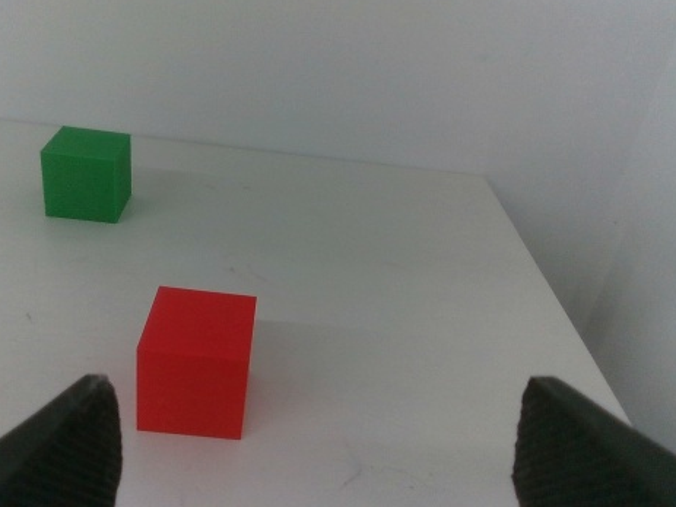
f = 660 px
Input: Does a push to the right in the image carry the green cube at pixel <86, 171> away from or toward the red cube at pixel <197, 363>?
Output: Toward
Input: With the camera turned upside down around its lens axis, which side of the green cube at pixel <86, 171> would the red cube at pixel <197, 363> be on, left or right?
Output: Left
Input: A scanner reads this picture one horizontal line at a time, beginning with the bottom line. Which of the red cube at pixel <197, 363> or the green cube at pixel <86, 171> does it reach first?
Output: The red cube
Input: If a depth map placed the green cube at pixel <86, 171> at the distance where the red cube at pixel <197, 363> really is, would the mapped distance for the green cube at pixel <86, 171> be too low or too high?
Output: Too low
